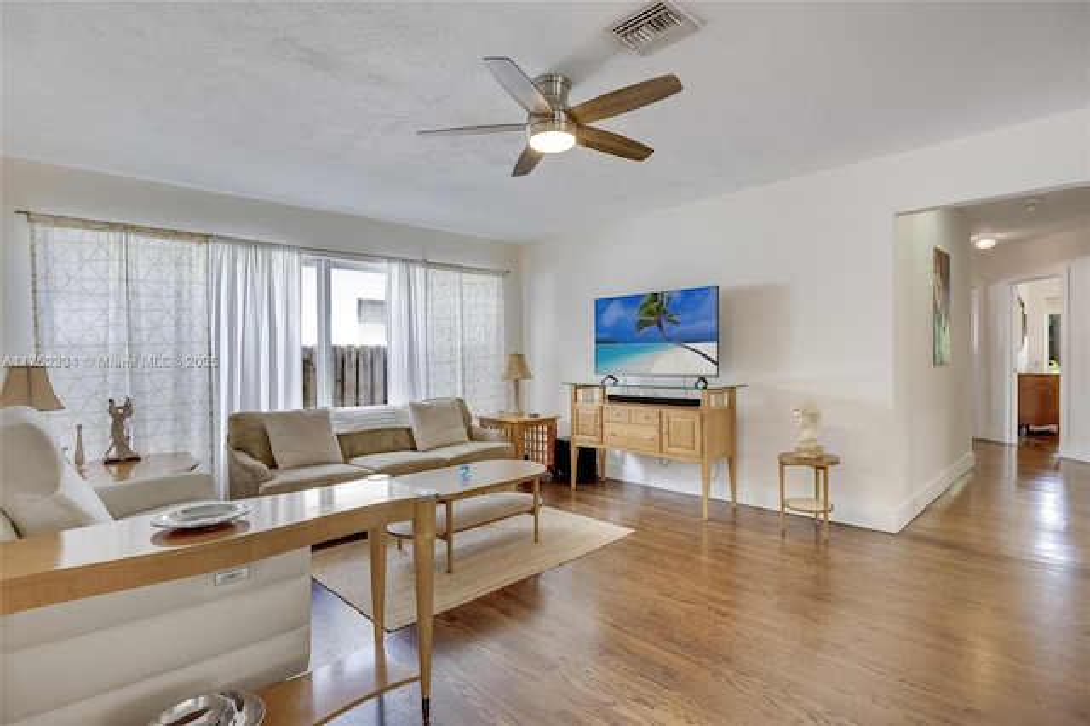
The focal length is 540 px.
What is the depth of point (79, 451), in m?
3.350
